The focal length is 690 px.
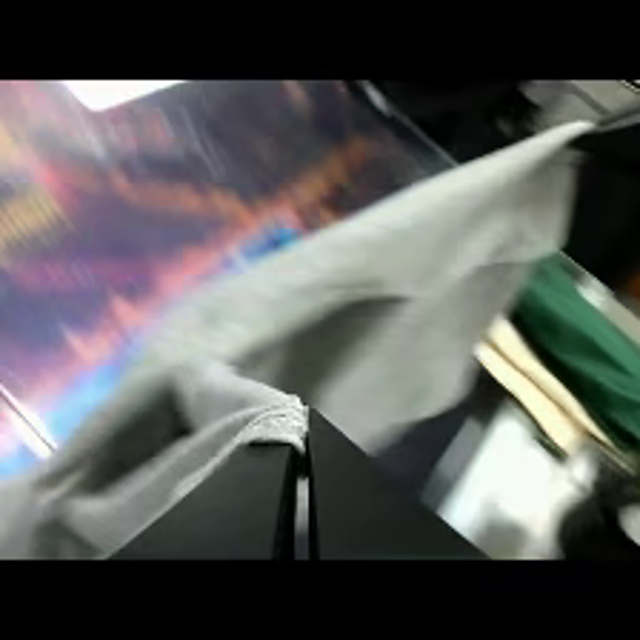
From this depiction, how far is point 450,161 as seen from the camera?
120.2 centimetres

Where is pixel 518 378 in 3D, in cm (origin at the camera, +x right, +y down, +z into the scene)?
(29.4, 6.4, 91.5)

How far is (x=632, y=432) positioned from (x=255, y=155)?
630mm

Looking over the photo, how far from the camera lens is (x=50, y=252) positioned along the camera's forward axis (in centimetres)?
74.8

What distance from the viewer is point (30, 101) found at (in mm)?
890

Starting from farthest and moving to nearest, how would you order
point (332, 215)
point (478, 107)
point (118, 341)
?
point (478, 107)
point (332, 215)
point (118, 341)

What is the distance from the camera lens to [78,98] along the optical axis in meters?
0.931

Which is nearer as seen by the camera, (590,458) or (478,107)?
(590,458)

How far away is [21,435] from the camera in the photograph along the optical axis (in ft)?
2.023

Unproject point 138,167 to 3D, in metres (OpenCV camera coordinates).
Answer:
(-0.206, -0.211, 0.884)

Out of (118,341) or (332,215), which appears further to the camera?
(332,215)

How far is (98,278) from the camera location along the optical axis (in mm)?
752

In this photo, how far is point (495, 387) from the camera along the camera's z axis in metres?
0.900

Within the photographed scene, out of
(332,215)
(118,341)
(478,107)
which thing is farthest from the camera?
(478,107)

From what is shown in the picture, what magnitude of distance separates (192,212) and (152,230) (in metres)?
0.066

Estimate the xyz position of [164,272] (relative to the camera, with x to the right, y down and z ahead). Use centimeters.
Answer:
(-15.5, -6.7, 79.2)

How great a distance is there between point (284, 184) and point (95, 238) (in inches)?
11.92

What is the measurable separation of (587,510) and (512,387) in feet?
0.680

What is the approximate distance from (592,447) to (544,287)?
21.8 centimetres

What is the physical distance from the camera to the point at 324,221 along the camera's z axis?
38.05 inches

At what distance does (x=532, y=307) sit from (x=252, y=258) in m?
0.376

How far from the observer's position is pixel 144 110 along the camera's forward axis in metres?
0.967
